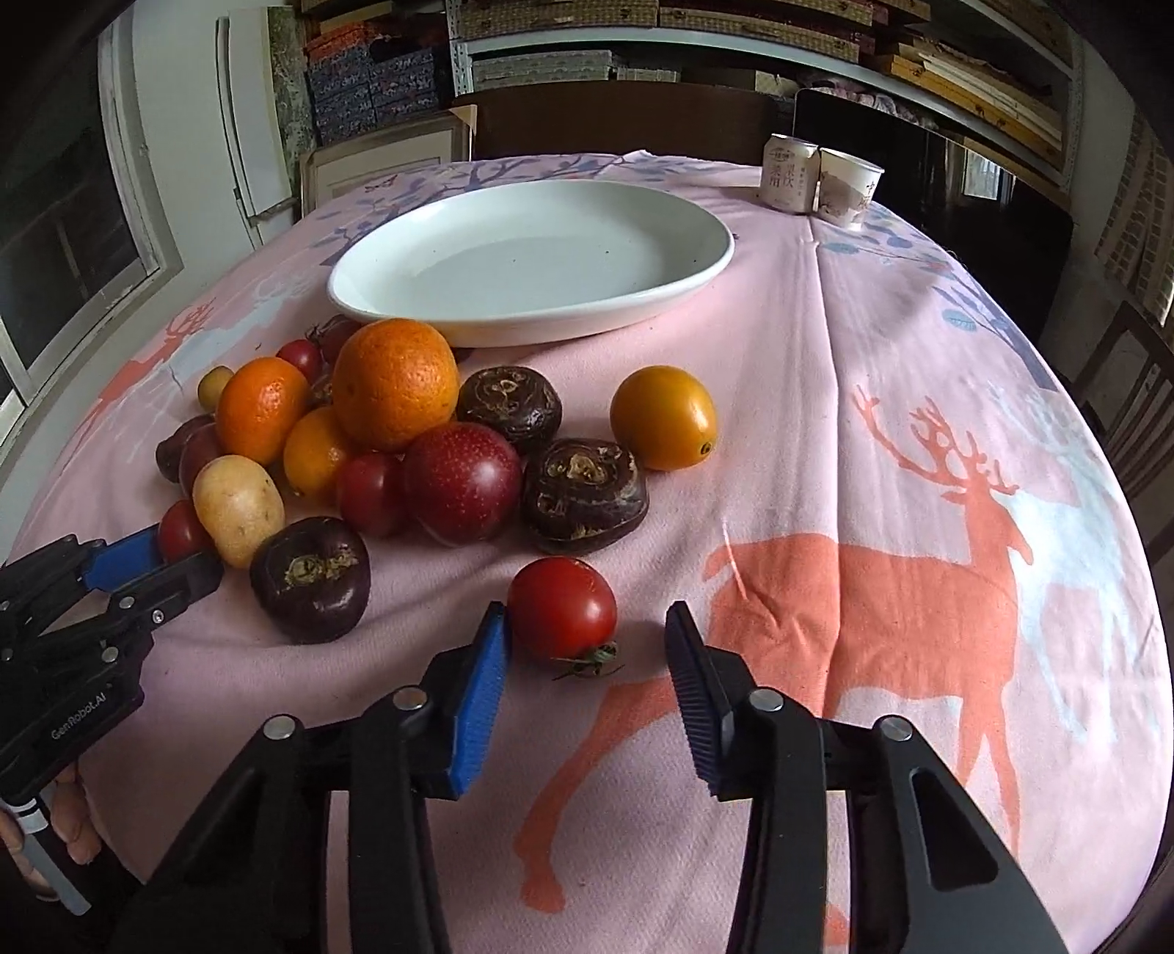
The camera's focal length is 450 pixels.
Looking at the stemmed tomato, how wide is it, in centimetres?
2.9
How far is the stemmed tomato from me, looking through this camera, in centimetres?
11.1
